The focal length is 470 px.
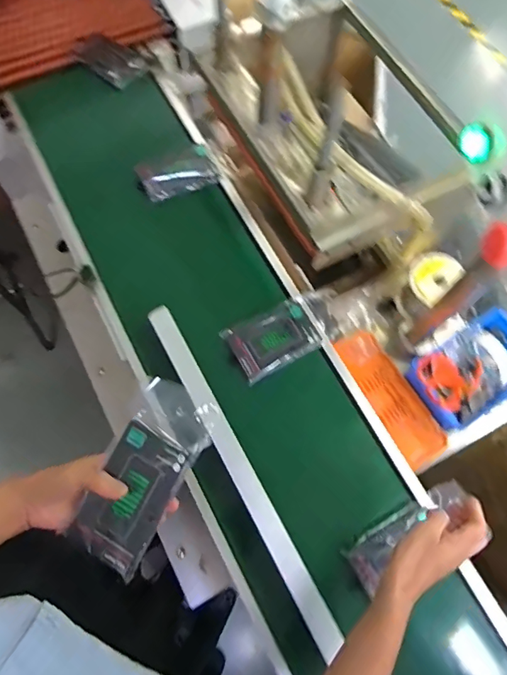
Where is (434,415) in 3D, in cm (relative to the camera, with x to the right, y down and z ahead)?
(29.7, 12.8, 76.8)

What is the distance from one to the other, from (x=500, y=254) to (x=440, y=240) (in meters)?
0.389

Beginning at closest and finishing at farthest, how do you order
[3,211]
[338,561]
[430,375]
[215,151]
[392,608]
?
[392,608] < [338,561] < [430,375] < [215,151] < [3,211]

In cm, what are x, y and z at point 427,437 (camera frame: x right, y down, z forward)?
(28.7, 16.5, 77.2)

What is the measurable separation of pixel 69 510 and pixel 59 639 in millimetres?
133

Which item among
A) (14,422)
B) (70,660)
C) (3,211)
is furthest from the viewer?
(14,422)

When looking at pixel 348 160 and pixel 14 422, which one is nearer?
pixel 348 160

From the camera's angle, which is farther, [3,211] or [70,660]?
[3,211]

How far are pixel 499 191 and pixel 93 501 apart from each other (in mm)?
492

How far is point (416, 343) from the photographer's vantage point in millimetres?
798

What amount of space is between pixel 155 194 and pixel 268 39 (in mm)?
378

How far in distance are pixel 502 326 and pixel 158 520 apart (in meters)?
0.636

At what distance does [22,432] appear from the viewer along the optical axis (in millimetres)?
1570

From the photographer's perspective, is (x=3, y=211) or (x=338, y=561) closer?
(x=338, y=561)

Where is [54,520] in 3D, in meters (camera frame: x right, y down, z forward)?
(-0.203, 0.187, 0.477)

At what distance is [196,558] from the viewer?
2.281 ft

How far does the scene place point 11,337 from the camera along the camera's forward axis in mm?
1519

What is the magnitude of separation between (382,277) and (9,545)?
26.98 inches

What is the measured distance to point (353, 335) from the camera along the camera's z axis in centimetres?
82.4

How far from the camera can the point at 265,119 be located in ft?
2.053

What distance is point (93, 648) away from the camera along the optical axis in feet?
1.302

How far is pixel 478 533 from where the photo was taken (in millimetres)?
499

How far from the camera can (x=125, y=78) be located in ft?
2.911
